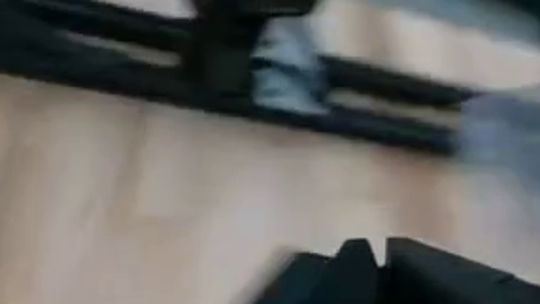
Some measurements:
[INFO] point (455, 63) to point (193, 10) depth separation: 0.195 meters
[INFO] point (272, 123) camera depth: 0.470 meters
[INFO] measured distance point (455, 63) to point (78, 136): 0.361 meters
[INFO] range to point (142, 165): 0.412 meters
